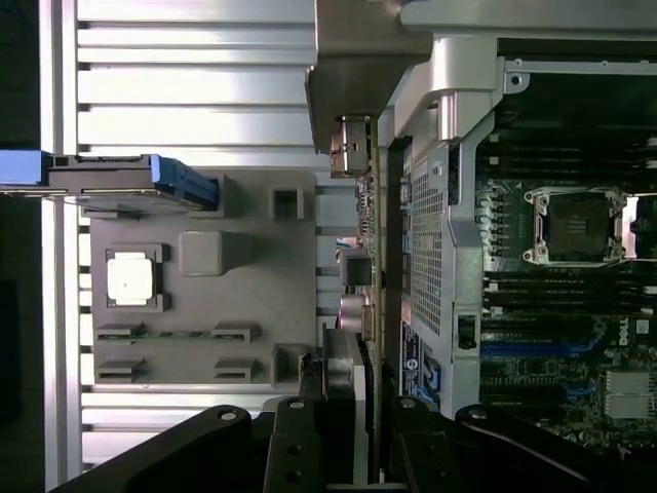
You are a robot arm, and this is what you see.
Is the CPU socket located at (x=578, y=221) more than 0.03m wide, edge to edge? True or false?
=> True.
